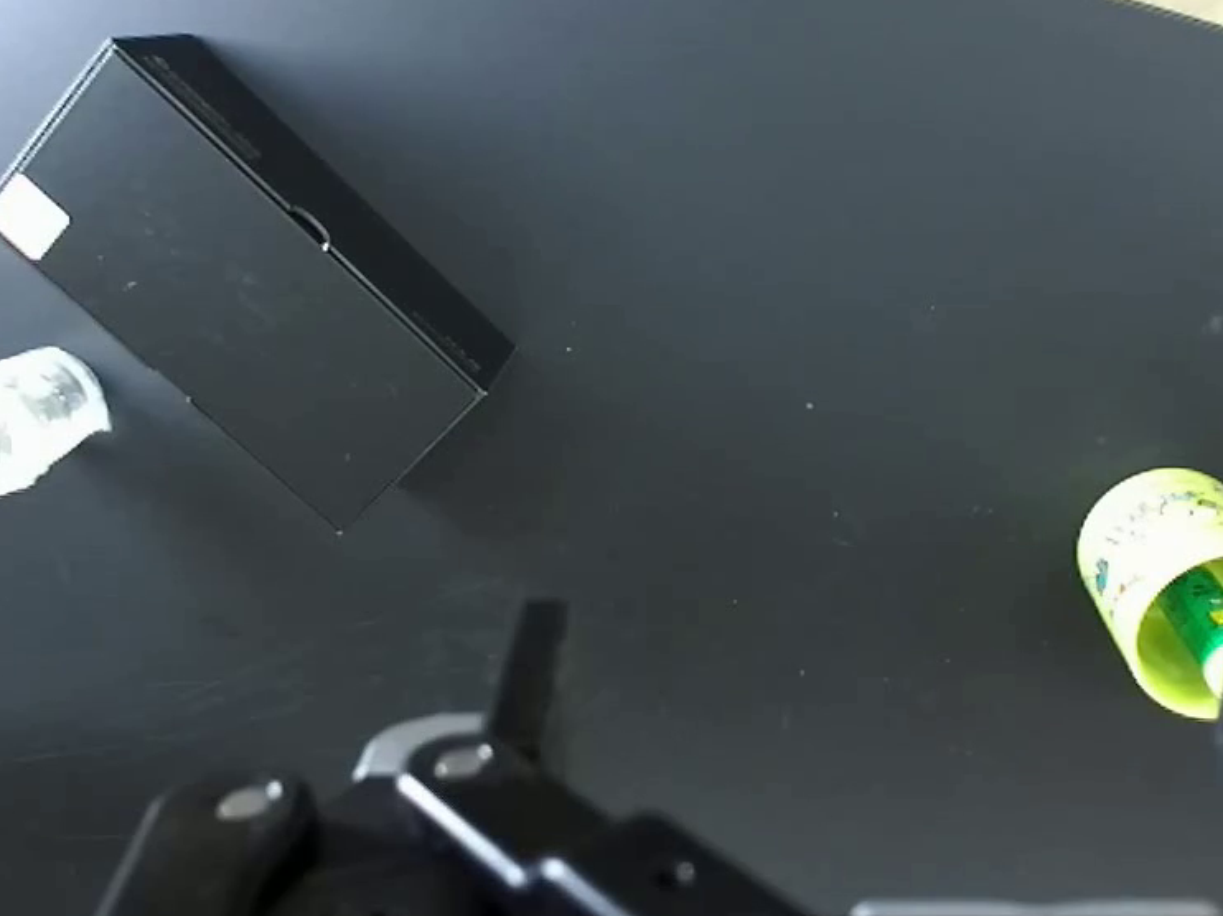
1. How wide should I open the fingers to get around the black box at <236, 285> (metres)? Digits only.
0.118
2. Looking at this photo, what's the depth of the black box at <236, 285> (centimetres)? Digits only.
50.9
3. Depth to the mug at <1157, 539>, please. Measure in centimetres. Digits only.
54.0
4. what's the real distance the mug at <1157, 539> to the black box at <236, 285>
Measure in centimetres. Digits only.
41.5
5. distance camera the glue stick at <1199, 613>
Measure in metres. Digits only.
0.557
